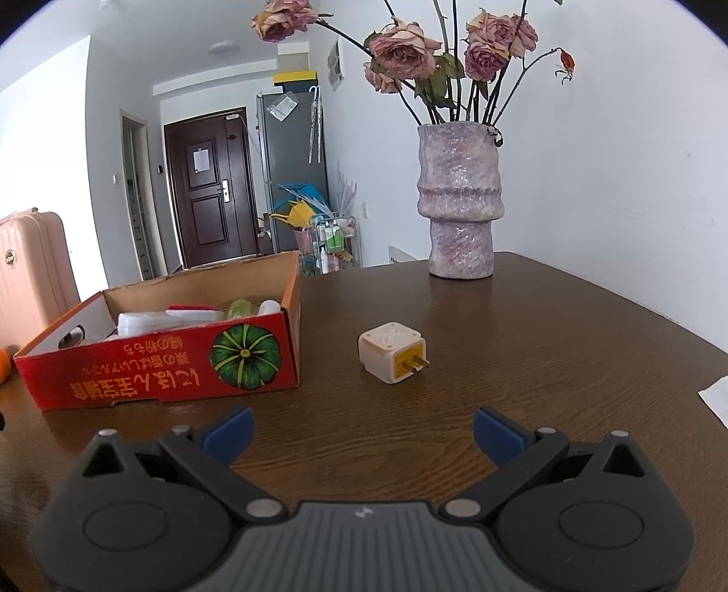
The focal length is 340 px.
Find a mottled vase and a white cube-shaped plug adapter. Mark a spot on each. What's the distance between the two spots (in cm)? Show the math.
Mottled vase: at (458, 186), depth ≈ 43.1 cm
White cube-shaped plug adapter: at (392, 350), depth ≈ 26.0 cm
Offset in the image plane ≈ 24.1 cm
Depth offset = 43.1 - 26.0 = 17.1 cm
Total distance = √(offset in the image plane² + depth offset²) = √(24.1² + 17.1²) = 29.6 cm
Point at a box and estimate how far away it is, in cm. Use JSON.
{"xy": [226, 358], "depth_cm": 25.0}
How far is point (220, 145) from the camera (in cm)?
373.8
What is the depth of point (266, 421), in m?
0.238
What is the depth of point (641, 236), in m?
0.354
